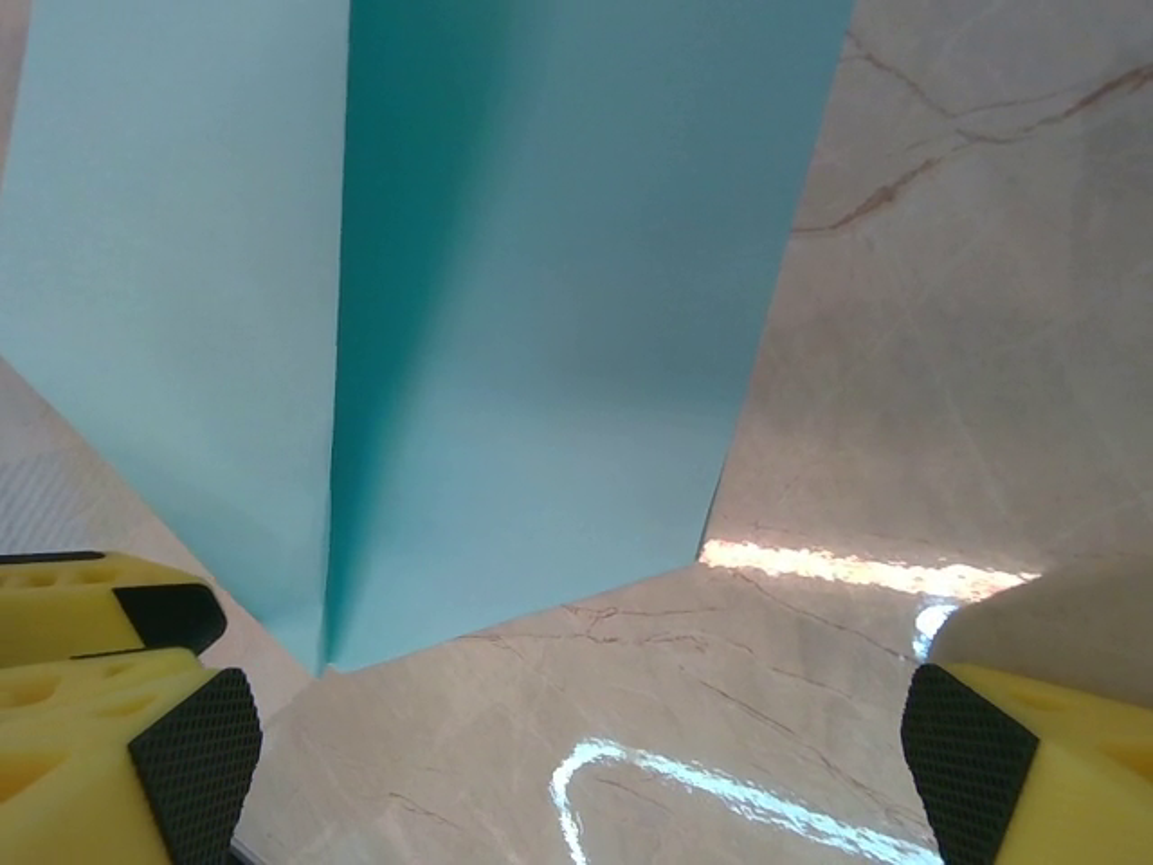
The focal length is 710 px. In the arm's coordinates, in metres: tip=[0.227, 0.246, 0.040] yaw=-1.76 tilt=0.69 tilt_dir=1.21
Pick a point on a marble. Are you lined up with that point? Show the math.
Marble: pixel (946, 431)
Going straight down, the gripper lands at: (699, 597)
Gap right in the picture ≈ 0.032 m
Gap up in the picture ≈ 0.035 m
Picture right, in the arm's axes = (cos(yaw), sin(yaw)) = (cos(-1.76), sin(-1.76)) = (-0.188, -0.982)
Picture up, in the arm's axes = (-sin(yaw), cos(yaw)) = (0.982, -0.188)
Move = gap right × picture right + gap up × picture up = 0.032 × (-0.188, -0.982) + 0.035 × (0.982, -0.188) = (0.028, -0.038) m
Target = tip + move = (0.227, 0.246) + (0.028, -0.038) = (0.255, 0.208) m
Length of the move = √(0.028² + (-0.038)²) = 0.047 m
Lined up (within 0.02 m)? 0.047 ≥ 0.02, so no
